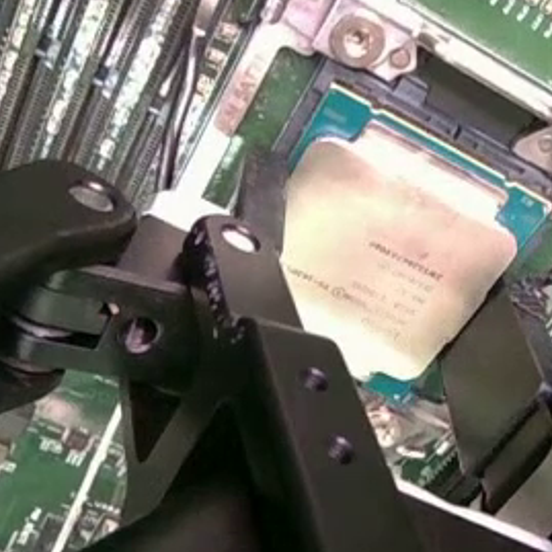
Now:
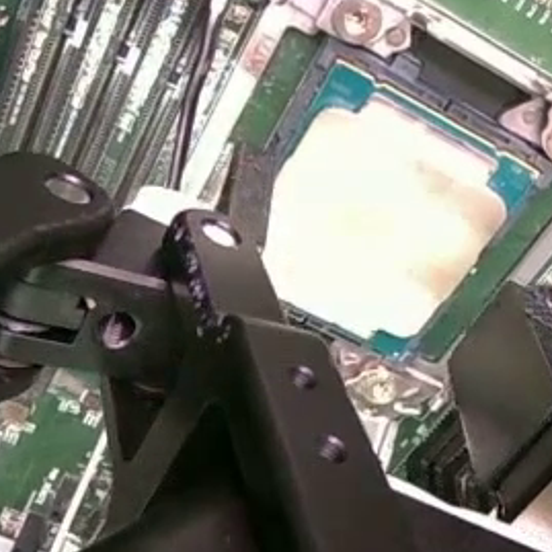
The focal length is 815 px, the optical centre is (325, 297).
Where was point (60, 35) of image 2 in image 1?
[32, 56]
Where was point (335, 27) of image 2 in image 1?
[333, 48]
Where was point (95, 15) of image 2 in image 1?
[70, 33]
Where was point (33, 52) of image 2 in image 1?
[4, 74]
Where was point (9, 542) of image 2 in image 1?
out of view
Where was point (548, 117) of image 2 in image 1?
out of view
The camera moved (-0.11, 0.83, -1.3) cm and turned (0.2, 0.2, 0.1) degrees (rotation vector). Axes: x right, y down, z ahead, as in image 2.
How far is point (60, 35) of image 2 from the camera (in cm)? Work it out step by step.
Same point in image 1: (32, 56)
Lens distortion: small
With the camera's turn undone = (32, 56) rotated by (-0.2, -0.2, -0.1) degrees = (29, 59)
Disparity in x = 29 - 60 = -31 px
Pixels from centre = 29 - 325 = -296 px
Depth = (focal length * move right - pixels from centre * move ahead) / disparity = (815 * (-0.11) - (-296) * (-1.3)) / (-31) = (-89.65 - 384.8) / (-31) = -474.45 / (-31) = 15.3 cm
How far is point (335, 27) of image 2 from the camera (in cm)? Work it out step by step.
Same point in image 1: (333, 48)
Lens distortion: small
With the camera's turn undone = (333, 48) rotated by (-0.2, -0.2, -0.1) degrees = (330, 51)
Disparity in y = 51 - 27 = 24 px
Pixels from centre = 51 - 297 = -246 px
Depth = (focal length * move down - pixels from centre * move ahead) / disparity = (815 * 0.83 - (-246) * (-1.3)) / 24 = (676.45 - 319.8) / 24 = 356.65 / 24 = 14.9 cm
